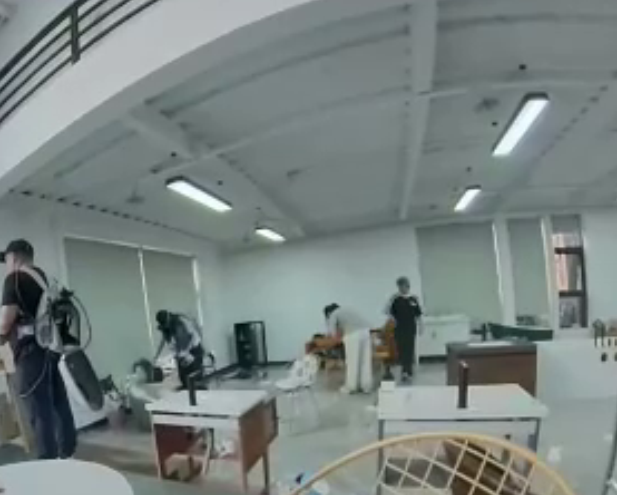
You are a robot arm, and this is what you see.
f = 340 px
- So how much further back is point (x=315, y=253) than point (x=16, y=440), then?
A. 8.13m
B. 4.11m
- B.
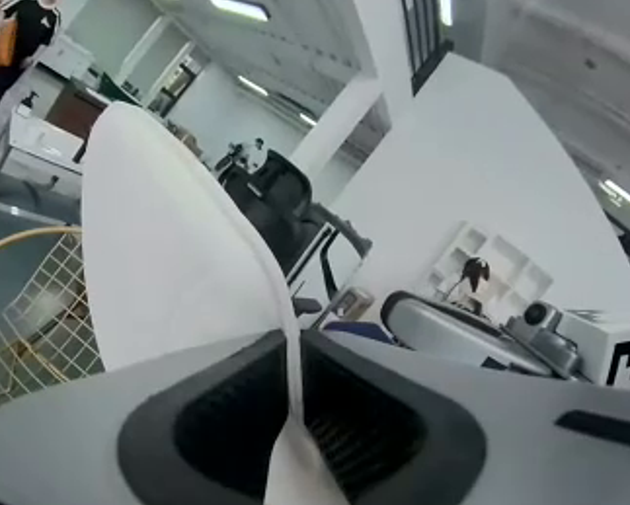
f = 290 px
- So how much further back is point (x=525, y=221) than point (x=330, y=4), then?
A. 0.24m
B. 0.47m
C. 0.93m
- B.
